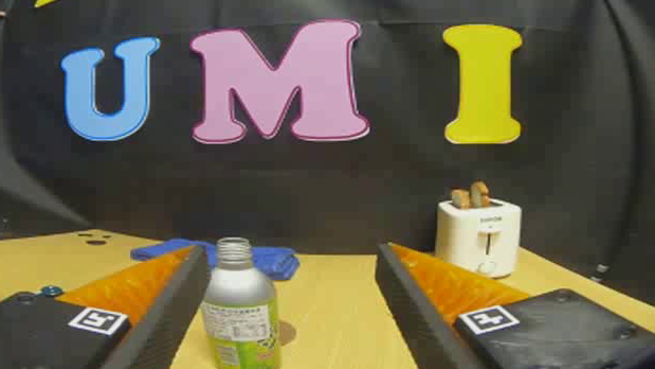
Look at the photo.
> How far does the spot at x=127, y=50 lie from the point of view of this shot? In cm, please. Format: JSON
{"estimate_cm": 76.6}
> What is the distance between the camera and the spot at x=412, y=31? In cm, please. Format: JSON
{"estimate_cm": 72.4}
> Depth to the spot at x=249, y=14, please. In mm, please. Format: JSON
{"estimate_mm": 743}
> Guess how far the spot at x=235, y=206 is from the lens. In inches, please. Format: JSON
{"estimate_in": 31.9}
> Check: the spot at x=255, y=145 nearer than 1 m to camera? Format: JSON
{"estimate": true}
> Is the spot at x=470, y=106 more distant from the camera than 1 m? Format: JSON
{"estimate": false}
